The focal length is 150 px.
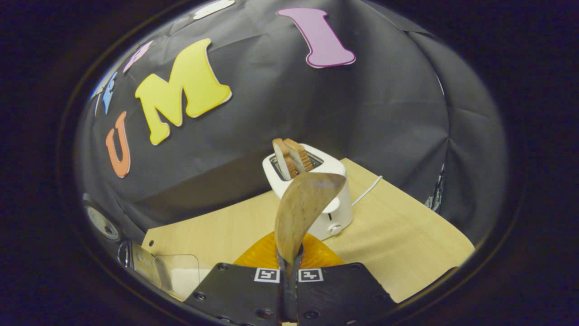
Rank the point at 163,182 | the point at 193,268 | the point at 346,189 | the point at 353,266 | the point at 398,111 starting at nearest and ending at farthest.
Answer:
the point at 353,266 → the point at 346,189 → the point at 193,268 → the point at 398,111 → the point at 163,182

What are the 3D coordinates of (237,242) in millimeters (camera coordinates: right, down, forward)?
(-130, 200, 345)

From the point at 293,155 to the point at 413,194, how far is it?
47.4cm

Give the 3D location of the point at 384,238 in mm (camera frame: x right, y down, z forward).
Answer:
(188, 135, 215)

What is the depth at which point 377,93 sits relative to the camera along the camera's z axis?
318 mm

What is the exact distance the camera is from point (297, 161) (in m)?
0.277

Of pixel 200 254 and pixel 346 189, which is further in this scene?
pixel 200 254

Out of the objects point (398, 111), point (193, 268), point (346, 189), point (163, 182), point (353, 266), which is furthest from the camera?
point (163, 182)

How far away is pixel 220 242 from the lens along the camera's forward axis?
0.364m

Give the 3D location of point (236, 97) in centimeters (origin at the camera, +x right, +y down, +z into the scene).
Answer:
(-12.5, -22.4, 30.8)

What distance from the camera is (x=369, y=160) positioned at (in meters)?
0.461

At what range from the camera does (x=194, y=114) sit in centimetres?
32.0

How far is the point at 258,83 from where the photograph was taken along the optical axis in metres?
0.291

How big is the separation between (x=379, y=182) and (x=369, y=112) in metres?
0.238

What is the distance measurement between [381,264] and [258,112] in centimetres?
45.5

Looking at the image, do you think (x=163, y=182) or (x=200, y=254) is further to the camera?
(x=163, y=182)

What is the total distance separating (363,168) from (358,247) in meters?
0.283

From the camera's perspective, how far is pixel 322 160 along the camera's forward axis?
258 millimetres

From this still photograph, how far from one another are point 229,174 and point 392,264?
1.615ft

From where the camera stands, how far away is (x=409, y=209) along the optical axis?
0.236 metres

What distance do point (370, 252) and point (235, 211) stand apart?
427mm

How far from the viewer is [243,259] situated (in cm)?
8.5

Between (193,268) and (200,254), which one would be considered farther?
(200,254)
